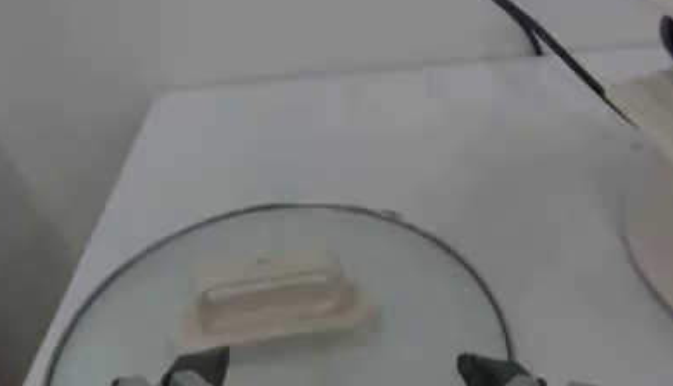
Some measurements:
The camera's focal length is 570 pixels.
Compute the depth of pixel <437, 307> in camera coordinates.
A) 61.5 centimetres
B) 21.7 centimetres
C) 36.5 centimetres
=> C
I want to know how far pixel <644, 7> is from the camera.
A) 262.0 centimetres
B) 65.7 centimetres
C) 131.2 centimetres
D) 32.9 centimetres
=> B
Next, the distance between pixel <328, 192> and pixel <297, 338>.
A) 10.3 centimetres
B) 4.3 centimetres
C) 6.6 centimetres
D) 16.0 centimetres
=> D
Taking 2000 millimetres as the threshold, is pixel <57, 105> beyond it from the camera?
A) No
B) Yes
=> A
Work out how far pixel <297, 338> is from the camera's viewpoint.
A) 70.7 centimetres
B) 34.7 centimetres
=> B
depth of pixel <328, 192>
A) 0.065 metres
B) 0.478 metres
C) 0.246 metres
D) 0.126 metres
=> B
